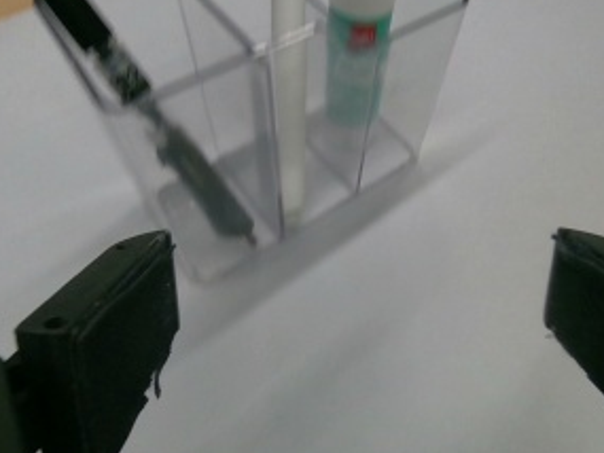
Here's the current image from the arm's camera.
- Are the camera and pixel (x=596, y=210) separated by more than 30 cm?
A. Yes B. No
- B. No
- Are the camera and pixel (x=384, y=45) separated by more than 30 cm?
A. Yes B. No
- B. No
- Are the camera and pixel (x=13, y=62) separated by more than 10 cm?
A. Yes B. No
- A. Yes
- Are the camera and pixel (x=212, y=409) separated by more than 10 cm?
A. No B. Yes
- B. Yes
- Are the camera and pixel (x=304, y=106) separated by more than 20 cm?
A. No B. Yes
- A. No
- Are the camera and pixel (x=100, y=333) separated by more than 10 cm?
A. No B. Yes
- A. No
